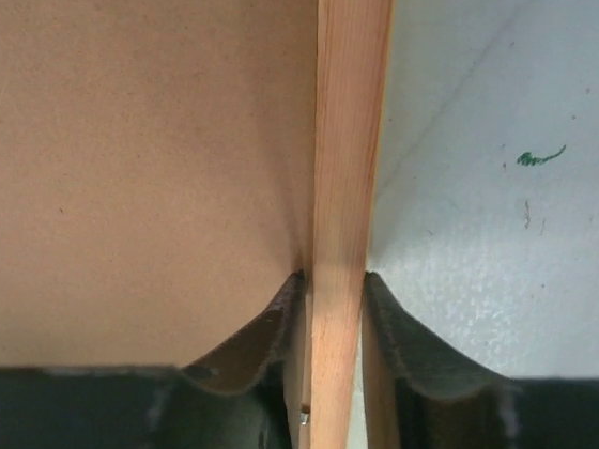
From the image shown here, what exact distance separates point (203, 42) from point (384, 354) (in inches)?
3.53

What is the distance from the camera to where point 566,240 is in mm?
133

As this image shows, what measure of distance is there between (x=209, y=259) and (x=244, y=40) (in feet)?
0.247

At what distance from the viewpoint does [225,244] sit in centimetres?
15.7

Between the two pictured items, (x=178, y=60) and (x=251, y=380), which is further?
(x=178, y=60)

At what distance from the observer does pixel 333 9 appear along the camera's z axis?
0.353ft

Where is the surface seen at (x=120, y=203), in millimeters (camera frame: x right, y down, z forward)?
(-58, -7, 156)

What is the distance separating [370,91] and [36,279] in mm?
147

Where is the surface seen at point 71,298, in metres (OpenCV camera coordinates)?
(-0.089, 0.029, 0.188)

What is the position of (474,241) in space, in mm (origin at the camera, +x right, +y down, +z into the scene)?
(55, 5, 140)

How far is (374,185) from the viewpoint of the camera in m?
0.133

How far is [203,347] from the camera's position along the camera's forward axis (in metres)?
0.191

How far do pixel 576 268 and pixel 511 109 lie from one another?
59 mm

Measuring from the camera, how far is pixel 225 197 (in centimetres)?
14.7

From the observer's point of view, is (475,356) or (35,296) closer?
(475,356)

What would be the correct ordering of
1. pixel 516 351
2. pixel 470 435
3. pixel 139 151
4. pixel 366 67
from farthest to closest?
pixel 516 351
pixel 139 151
pixel 366 67
pixel 470 435

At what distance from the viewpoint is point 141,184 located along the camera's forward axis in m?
0.150

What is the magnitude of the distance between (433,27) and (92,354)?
0.614 feet

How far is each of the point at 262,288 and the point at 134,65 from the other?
0.081m

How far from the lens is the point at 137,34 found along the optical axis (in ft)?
0.404

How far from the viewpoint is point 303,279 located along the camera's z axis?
137 millimetres

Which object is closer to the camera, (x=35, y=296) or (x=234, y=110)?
(x=234, y=110)

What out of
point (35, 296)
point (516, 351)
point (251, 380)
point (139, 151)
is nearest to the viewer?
point (251, 380)
